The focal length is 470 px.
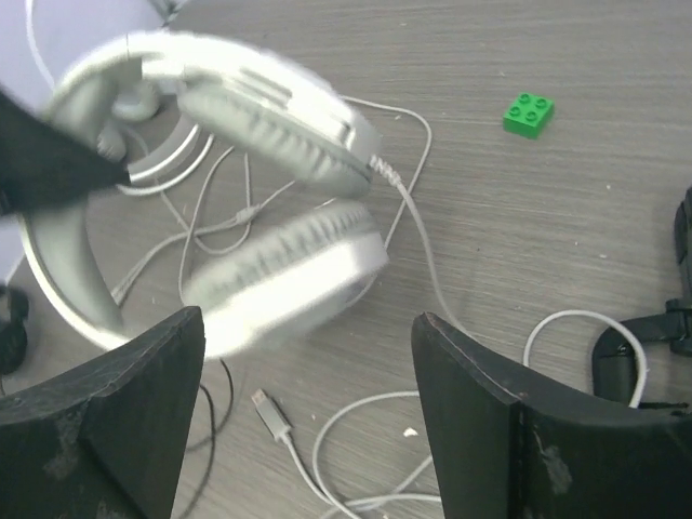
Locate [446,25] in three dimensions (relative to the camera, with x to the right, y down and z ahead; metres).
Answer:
(0.115, -0.271, 0.550)

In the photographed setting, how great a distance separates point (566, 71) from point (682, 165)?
0.143m

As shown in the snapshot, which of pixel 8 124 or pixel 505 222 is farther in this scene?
pixel 505 222

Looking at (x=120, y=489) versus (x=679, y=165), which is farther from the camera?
(x=679, y=165)

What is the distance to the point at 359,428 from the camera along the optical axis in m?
0.380

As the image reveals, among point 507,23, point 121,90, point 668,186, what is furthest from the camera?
point 507,23

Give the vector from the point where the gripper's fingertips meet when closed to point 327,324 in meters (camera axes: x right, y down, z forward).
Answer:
(-0.005, 0.040, 0.282)

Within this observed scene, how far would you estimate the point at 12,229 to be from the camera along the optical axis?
68.8cm

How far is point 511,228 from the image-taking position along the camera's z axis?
414 mm

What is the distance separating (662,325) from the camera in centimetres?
31.0

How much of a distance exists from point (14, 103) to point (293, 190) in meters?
0.306

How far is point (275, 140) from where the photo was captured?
0.226 meters

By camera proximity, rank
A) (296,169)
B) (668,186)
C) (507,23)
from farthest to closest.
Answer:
(507,23) > (668,186) > (296,169)

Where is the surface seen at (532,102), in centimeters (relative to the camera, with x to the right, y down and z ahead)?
(17.1, -14.4, 44.1)

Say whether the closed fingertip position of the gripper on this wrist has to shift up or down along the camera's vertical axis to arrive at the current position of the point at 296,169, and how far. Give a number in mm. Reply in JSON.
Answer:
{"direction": "up", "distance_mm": 64}

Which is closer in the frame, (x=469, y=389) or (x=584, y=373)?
(x=469, y=389)

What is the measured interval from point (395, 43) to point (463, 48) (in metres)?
0.085

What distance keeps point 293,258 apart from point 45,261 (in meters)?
0.149

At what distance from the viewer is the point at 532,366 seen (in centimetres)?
36.0

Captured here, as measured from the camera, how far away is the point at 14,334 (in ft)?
1.694

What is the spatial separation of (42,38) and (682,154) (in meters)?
0.816

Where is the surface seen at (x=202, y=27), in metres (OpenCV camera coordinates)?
(-0.227, -0.368, 0.729)

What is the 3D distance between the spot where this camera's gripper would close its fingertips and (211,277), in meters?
0.098

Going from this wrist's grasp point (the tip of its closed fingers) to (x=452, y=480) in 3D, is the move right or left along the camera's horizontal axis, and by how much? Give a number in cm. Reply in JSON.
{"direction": "right", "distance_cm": 3.7}

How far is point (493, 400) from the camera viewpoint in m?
0.084

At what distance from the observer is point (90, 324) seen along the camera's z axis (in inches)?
9.88

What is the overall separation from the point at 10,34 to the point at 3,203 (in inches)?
22.77
